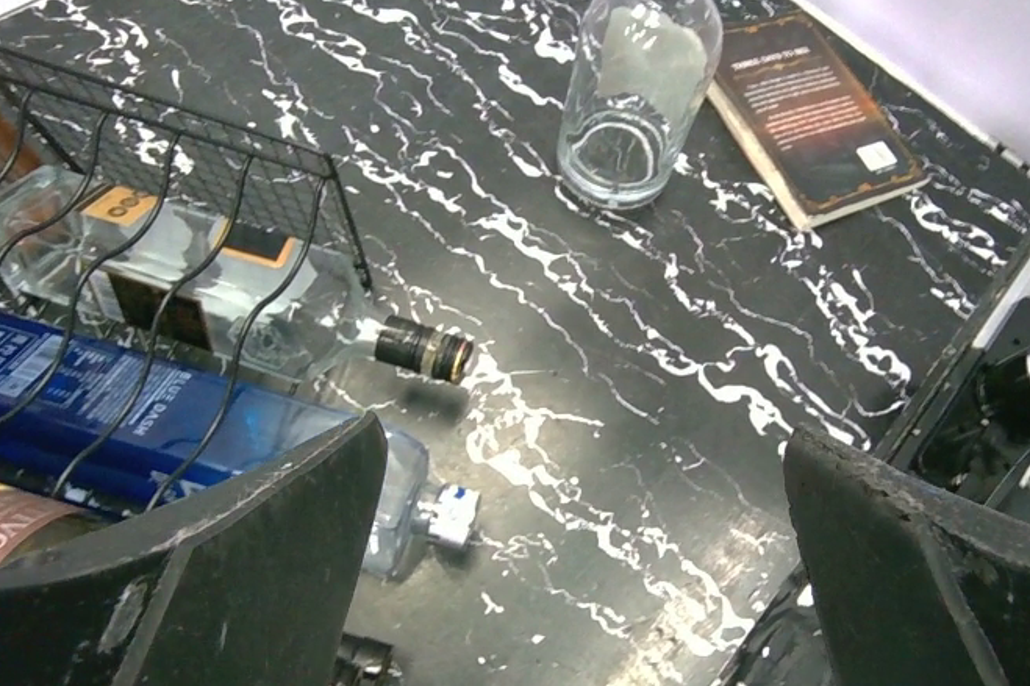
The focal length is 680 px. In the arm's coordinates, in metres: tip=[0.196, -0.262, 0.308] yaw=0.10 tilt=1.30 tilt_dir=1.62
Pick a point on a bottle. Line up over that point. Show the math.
Bottle: at (649, 24)
Spot straight below the gripper: (496, 575)
Gap right in the image ≈ 0.064 m
Gap up in the image ≈ 0.305 m
Image right, in the arm's axes = (cos(yaw), sin(yaw)) = (cos(0.10), sin(0.10)) = (0.995, 0.100)
Image up, in the arm's axes = (-sin(yaw), cos(yaw)) = (-0.100, 0.995)
Move = gap right × image right + gap up × image up = 0.064 × (0.995, 0.100) + 0.305 × (-0.100, 0.995) = (0.033, 0.310) m
New position = tip + move = (0.196, -0.262) + (0.033, 0.310) = (0.229, 0.048) m
Length of the move = √(0.033² + 0.310²) = 0.312 m
Lined up before moving (within 0.02 m)? 0.312 ≥ 0.02, so no
